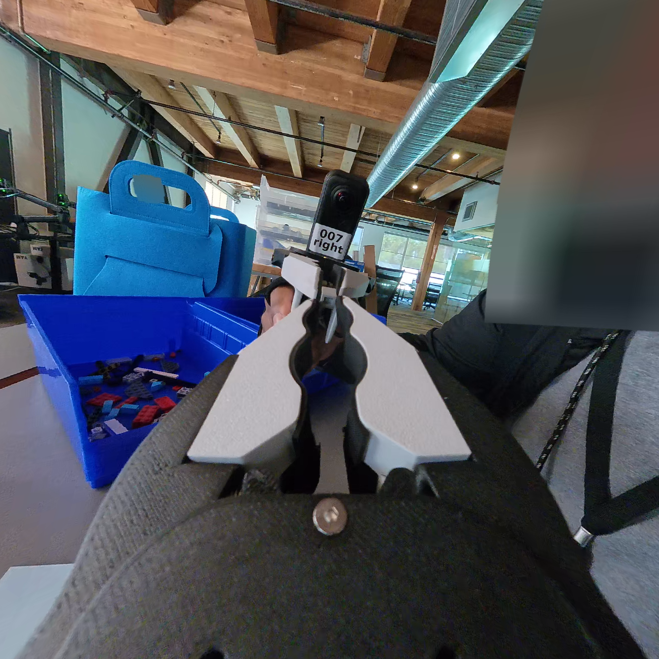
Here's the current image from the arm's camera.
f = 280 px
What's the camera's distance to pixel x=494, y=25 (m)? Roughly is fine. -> 1.49 m
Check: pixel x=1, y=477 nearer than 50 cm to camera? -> yes
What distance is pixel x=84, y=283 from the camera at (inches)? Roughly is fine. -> 22 in
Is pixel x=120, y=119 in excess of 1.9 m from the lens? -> yes
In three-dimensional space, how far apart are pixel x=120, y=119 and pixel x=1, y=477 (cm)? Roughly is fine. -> 684 cm
